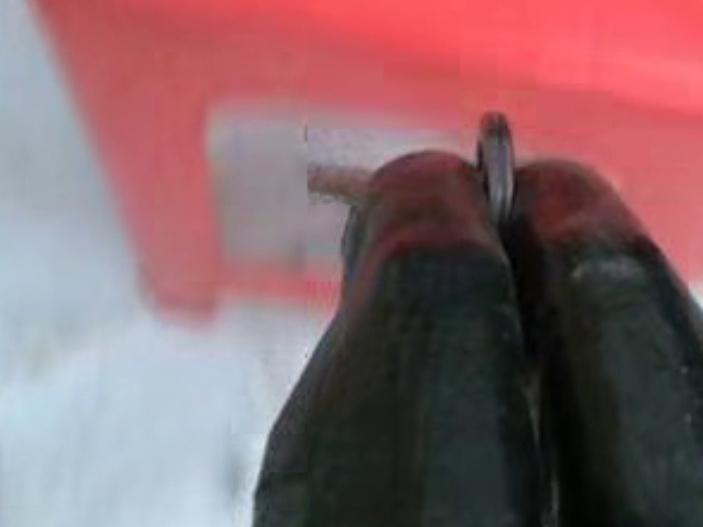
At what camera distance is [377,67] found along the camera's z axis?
26.9 cm

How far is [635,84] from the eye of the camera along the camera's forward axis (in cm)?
26.1

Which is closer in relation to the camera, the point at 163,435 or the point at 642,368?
the point at 642,368

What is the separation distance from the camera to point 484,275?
65 millimetres

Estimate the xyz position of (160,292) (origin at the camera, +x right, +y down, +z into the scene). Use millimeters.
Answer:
(-121, 16, 635)

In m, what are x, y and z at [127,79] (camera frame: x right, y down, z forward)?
(-0.071, -0.059, 0.309)

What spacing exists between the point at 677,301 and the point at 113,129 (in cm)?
31.8

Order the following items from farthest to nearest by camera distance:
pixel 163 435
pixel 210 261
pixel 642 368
pixel 163 435
pixel 210 261
pixel 642 368

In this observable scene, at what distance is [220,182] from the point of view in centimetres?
40.1

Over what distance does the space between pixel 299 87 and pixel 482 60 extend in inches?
2.28

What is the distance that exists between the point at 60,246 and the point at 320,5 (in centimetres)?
48.4

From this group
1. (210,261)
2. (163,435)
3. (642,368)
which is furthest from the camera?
(163,435)

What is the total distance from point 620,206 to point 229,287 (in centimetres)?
51.4

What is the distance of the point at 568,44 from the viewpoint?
0.862 ft

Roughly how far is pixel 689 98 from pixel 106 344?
0.516m

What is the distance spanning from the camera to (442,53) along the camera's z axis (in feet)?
0.866

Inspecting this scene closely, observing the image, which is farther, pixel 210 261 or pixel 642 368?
pixel 210 261

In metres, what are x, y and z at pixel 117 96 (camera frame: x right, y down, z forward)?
(-0.078, -0.056, 0.326)

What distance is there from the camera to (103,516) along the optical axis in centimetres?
67.3

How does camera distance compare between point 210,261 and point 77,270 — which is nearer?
point 210,261

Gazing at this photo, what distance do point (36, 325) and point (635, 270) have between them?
673mm

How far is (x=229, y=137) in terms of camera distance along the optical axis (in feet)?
1.139

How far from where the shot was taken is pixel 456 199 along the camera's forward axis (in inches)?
3.00
